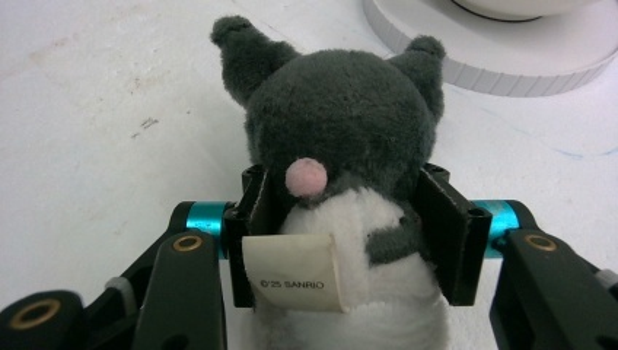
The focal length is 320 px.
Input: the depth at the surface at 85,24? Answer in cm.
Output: 20.6 cm.
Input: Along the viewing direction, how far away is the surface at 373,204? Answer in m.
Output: 0.063 m.
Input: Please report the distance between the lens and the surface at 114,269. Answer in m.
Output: 0.126 m.
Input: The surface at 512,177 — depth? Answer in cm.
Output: 15.2 cm.
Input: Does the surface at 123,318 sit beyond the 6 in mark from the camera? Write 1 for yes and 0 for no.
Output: 0
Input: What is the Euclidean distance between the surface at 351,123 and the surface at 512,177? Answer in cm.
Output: 12.3 cm.
